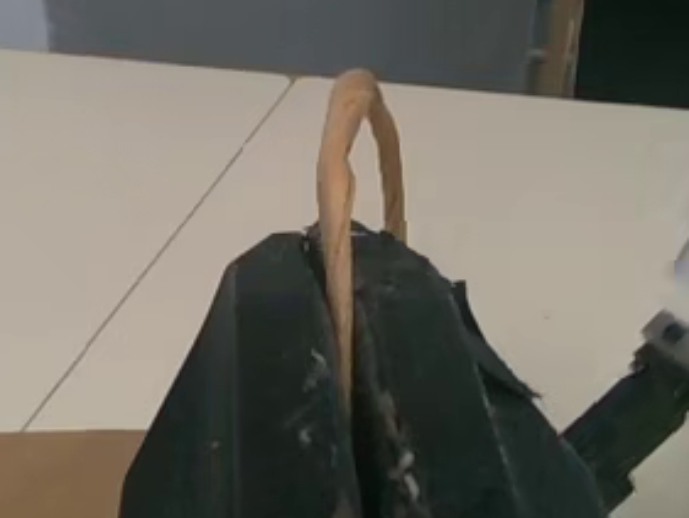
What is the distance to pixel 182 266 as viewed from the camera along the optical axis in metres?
0.457

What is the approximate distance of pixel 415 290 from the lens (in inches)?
2.99

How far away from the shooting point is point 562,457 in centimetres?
6.6

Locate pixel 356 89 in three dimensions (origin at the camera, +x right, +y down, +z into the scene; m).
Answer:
(0.001, -0.018, 0.102)

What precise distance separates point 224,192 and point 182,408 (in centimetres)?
45.4

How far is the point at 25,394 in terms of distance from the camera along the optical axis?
15.01 inches

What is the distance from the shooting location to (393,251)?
0.267 ft

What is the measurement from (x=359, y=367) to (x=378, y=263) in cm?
1.3

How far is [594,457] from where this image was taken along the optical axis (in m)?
0.240

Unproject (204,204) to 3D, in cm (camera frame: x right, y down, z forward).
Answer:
(-7.4, -2.9, 50.6)

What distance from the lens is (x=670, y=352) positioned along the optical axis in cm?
23.6

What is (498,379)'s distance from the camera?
70 mm

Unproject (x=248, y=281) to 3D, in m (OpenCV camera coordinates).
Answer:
(-0.008, 0.002, 0.076)

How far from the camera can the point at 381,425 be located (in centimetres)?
6.4
